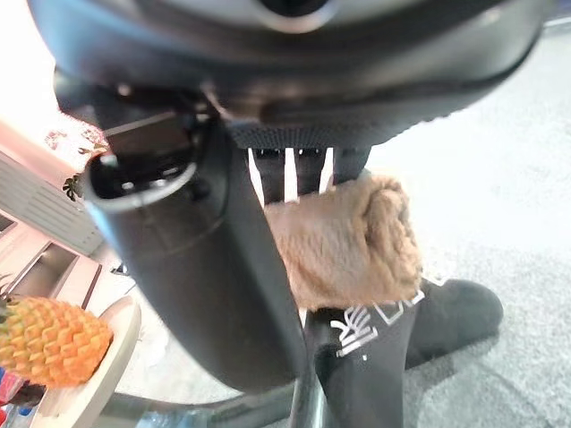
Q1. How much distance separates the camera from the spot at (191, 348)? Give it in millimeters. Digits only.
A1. 79

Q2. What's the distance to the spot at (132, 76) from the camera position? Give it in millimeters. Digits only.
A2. 48

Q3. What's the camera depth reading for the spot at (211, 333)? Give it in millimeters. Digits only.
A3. 75

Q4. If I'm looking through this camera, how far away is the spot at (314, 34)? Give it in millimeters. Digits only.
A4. 44

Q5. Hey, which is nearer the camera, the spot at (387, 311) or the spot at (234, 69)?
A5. spot at (234, 69)

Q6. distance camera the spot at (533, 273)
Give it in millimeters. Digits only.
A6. 422

